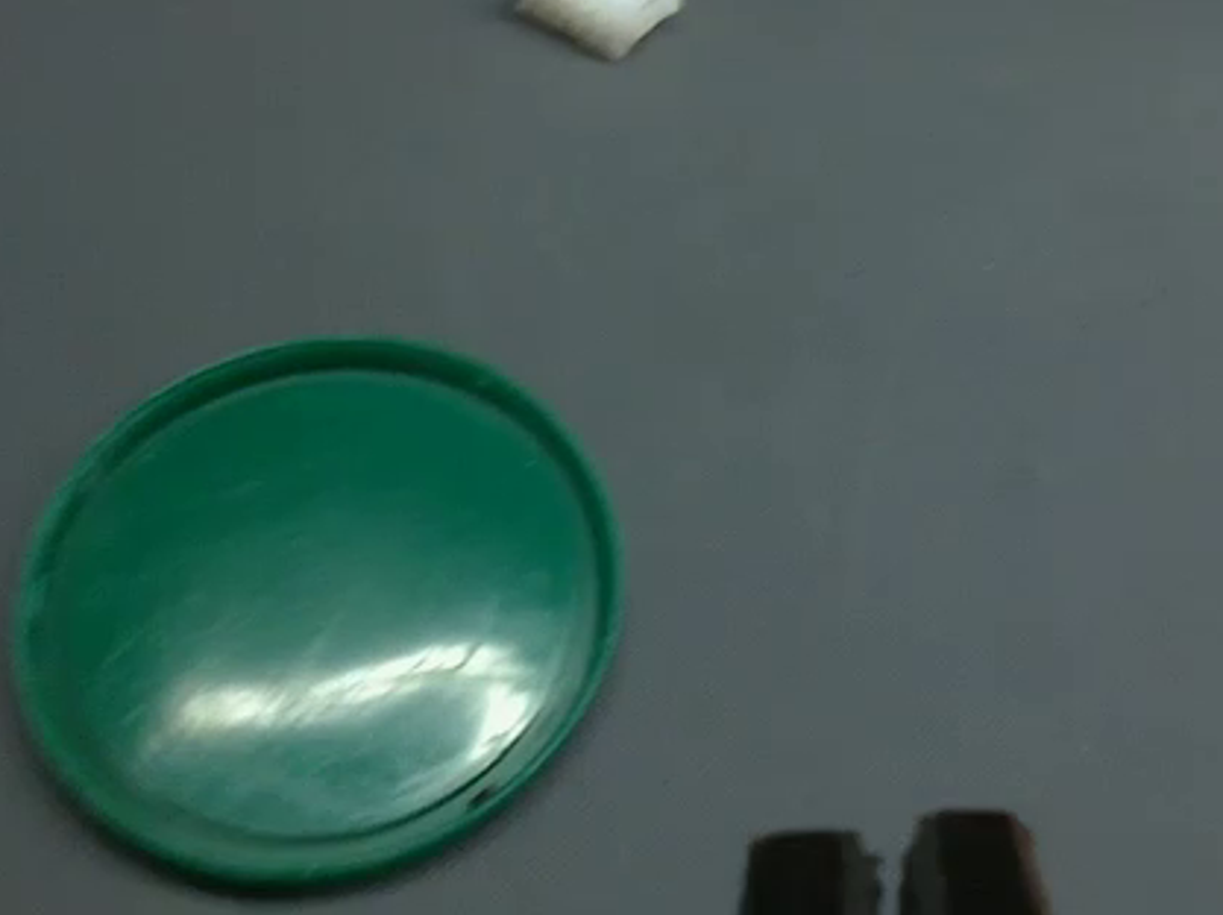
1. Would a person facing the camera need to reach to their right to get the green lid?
yes
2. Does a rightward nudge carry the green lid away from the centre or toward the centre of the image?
toward the centre
